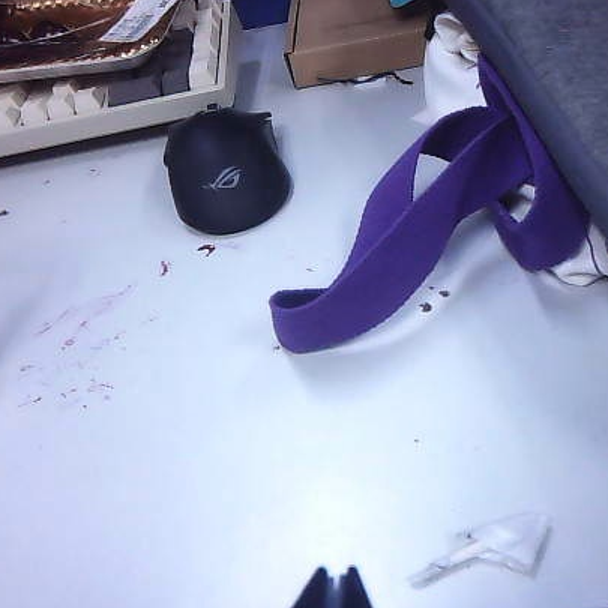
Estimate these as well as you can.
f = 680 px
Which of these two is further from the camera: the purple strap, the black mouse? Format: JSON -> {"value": "black mouse"}
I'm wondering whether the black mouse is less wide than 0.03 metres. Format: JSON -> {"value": false}
